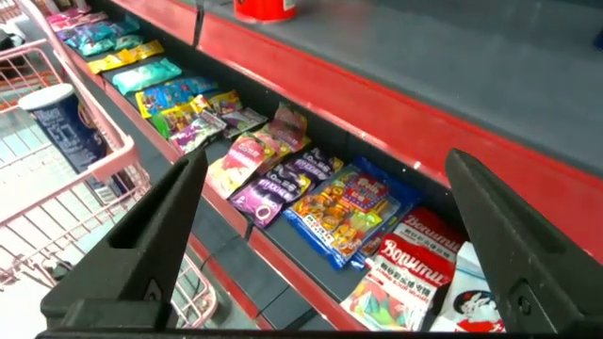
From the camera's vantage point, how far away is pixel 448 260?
52.7cm

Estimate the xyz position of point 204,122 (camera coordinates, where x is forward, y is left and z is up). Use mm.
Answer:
(835, 258, 127)

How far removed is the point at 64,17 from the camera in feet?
4.878

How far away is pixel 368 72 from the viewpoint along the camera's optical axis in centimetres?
22.2

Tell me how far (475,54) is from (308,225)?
16.05 inches

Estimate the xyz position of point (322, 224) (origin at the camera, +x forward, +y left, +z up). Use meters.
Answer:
(0.584, -0.040, -0.102)

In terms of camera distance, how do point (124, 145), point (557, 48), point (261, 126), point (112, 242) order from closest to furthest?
1. point (112, 242)
2. point (557, 48)
3. point (124, 145)
4. point (261, 126)

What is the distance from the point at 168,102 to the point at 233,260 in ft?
1.774

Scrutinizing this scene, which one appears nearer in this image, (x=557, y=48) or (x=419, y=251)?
(x=557, y=48)

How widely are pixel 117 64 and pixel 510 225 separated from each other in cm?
136.0

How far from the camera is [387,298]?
0.497 m

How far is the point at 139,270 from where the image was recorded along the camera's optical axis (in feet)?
0.243

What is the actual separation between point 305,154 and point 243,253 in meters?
0.470

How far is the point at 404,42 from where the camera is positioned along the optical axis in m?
0.267

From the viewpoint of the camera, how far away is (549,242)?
0.082m

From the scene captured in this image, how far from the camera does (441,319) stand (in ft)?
1.552

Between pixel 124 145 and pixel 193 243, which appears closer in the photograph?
pixel 124 145

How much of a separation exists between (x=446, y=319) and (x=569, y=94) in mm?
384

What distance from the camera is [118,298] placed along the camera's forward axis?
0.215 feet

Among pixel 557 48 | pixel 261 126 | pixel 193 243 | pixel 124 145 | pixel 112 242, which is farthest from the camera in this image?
pixel 193 243

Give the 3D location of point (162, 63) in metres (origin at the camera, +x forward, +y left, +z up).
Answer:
(1.126, 0.504, 0.388)

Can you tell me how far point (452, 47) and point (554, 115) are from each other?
0.346 feet
